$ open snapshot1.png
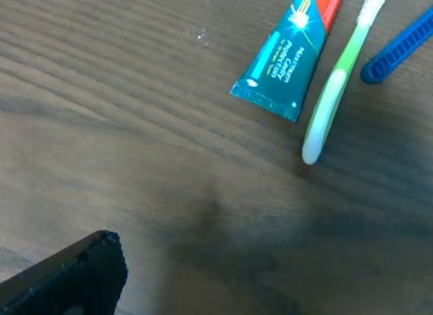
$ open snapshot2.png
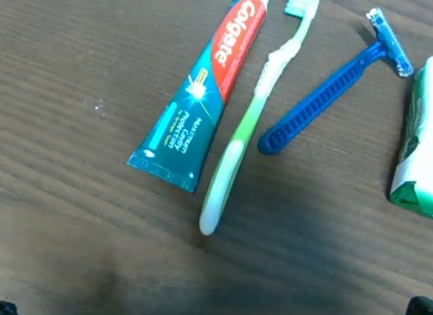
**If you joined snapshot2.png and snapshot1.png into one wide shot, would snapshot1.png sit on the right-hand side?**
no

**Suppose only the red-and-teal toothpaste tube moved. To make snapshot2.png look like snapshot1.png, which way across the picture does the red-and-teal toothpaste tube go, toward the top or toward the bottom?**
toward the top

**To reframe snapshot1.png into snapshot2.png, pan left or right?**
right

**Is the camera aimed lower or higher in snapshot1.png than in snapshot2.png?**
lower

